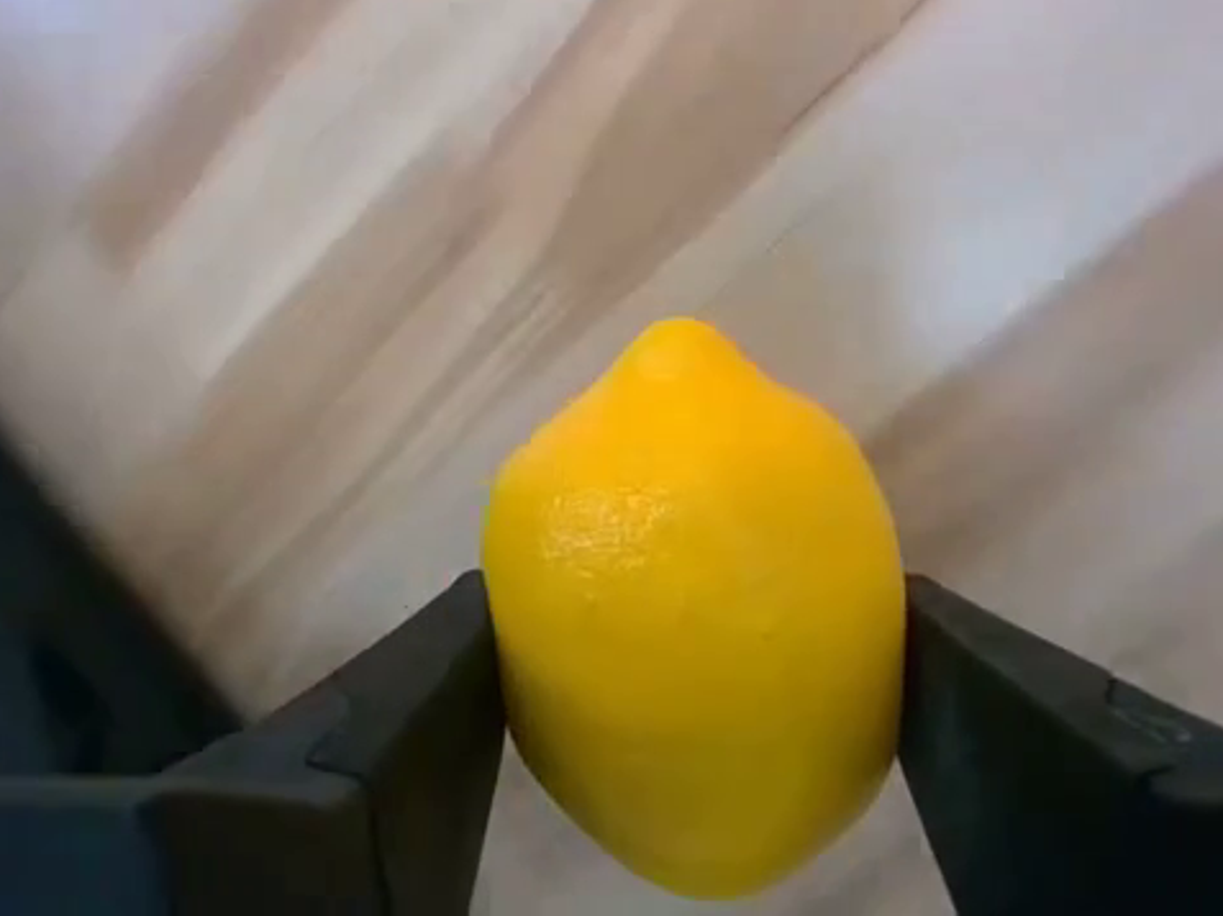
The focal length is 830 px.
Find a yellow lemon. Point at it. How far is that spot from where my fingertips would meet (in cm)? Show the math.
Where the fingertips would meet: at (696, 607), depth ≈ 11.0 cm
Yellow lemon: at (696, 570), depth ≈ 8.0 cm
Ahead = object depth - fingertip depth = 8.0 - 11.0 = -3.0 cm
Right of the fingertips ≈ -0.3 cm
Down from the fingertips ≈ -0.9 cm
Total distance = √(ahead² + right² + down²) = √((-3.0)² + (-0.3)² + (-0.9)²) = 3.1 cm
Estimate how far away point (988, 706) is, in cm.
7.7
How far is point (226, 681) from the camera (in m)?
0.176
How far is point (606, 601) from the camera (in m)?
0.082
